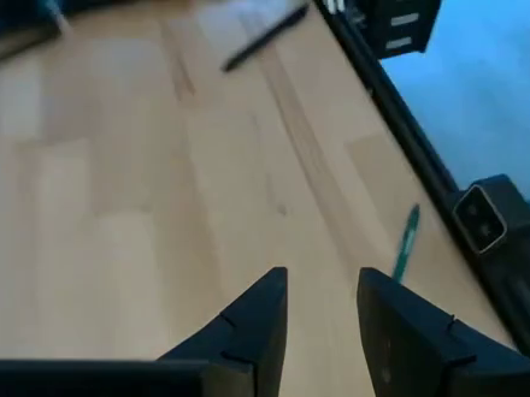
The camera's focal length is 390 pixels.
Which side of the pencil near (412, 223), right or left from the camera's view, can a gripper come in from sideways with no risk of bumping the black pen near (294, 17)?

right

Dragging the pencil near (412, 223) to the left in the image: away from the centre or toward the centre?

toward the centre

